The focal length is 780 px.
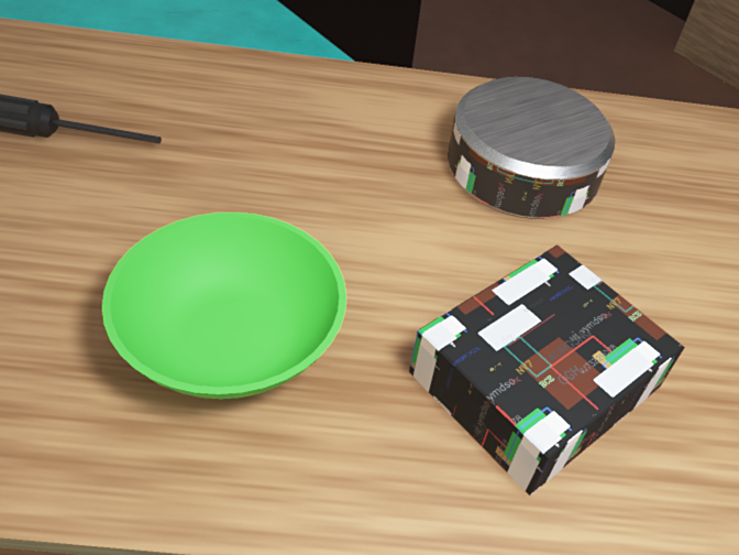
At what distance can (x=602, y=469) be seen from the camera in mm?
309

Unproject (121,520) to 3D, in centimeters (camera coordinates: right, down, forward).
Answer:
(-8.7, 8.6, 28.1)

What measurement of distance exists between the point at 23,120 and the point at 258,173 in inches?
4.71

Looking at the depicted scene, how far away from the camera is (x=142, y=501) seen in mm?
286

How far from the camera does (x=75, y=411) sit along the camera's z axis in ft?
1.012

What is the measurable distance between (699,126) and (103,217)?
0.350 m

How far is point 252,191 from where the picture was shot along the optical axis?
40.1 cm

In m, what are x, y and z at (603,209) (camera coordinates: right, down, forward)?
(0.125, -0.036, 0.415)

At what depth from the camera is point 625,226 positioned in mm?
408

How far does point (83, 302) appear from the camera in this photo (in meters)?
0.345

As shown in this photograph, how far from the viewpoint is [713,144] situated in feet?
1.522

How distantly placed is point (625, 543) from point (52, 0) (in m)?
0.869

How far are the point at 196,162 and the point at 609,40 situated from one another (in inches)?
99.05

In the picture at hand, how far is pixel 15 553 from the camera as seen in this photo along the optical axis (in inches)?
18.73
